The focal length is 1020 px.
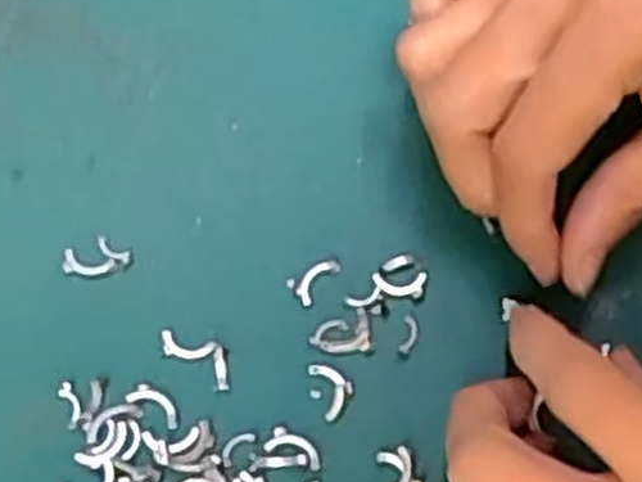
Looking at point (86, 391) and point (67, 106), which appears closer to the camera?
point (86, 391)

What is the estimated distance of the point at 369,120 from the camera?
0.950 feet

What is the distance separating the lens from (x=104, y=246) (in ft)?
0.906

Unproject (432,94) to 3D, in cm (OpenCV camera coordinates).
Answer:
(2.7, -3.5, 24.1)

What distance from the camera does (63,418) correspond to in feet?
0.855

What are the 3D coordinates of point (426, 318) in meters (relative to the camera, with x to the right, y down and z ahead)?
(0.028, 0.020, 0.266)

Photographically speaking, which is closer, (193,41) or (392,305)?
(392,305)

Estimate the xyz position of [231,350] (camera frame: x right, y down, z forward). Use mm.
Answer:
(-23, 28, 265)

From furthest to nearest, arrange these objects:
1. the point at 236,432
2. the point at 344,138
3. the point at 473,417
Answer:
the point at 344,138 > the point at 236,432 > the point at 473,417

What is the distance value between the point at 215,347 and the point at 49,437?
45 mm

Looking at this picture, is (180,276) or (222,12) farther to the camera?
(222,12)

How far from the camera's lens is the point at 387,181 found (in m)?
0.283

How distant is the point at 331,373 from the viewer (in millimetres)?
261

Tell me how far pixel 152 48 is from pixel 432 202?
0.095m

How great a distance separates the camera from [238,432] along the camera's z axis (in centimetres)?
25.7

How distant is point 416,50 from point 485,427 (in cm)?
9.3

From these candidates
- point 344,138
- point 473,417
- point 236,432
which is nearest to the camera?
point 473,417

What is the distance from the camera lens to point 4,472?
10.11 inches

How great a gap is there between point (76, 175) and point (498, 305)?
12.1 cm

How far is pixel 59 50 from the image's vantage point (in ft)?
0.993

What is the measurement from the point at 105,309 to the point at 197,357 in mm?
28

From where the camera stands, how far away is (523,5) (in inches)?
9.07
